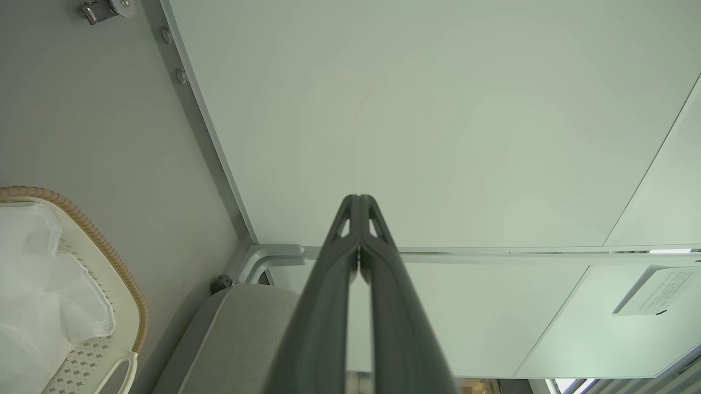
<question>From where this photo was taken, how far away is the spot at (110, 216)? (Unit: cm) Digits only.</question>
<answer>49.2</answer>
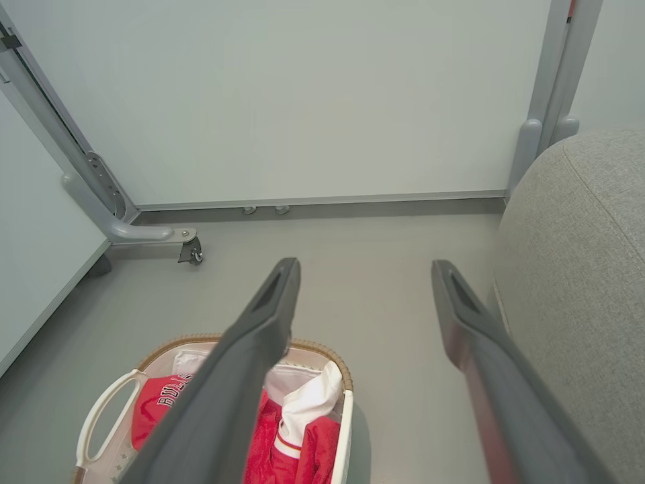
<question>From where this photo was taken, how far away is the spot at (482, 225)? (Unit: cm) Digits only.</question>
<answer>73.4</answer>
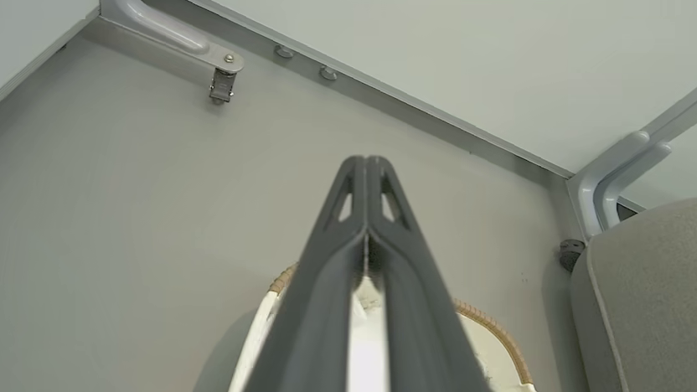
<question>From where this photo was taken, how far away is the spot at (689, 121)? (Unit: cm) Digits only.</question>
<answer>72.7</answer>
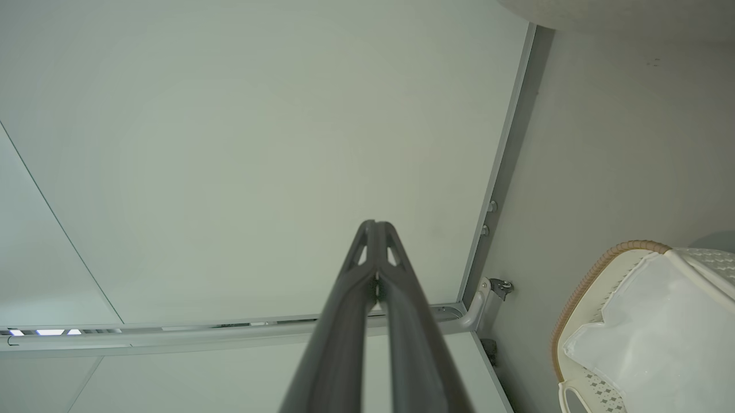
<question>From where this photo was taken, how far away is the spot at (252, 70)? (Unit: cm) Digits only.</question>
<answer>59.4</answer>
